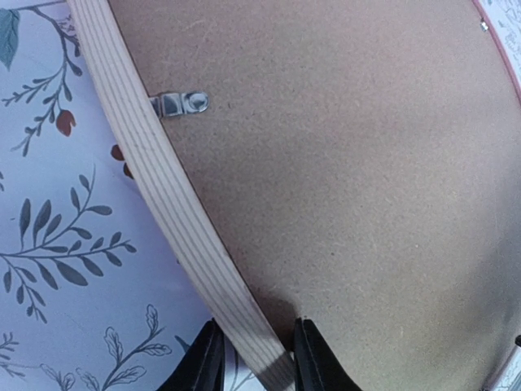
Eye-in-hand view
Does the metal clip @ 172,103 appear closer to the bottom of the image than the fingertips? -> No
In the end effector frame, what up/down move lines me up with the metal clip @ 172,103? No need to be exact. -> 0.08 m up
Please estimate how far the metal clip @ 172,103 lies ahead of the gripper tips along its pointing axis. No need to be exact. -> About 0.04 m
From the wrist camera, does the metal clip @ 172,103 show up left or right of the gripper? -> Left
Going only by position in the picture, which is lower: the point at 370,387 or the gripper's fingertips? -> The point at 370,387
